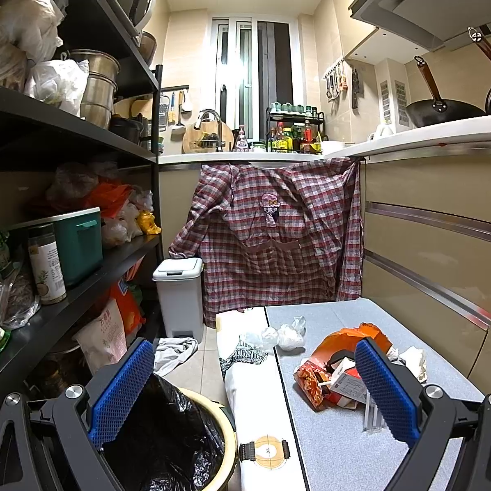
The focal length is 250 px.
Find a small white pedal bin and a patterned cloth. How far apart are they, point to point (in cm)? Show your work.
Small white pedal bin: at (179, 296), depth ≈ 100.5 cm
Patterned cloth: at (259, 411), depth ≈ 36.5 cm
Gap across the image ≈ 33.9 cm
Depth gap = 100.5 - 36.5 = 64.0 cm
Straight-line distance = √(gap across the image² + depth gap²) = √(33.9² + 64.0²) = 72.4 cm
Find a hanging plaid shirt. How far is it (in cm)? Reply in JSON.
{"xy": [276, 234], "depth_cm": 114.6}
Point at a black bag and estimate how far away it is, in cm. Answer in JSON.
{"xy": [173, 448], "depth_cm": 36.6}
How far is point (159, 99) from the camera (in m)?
0.958
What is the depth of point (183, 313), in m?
1.044
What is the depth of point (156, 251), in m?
1.152
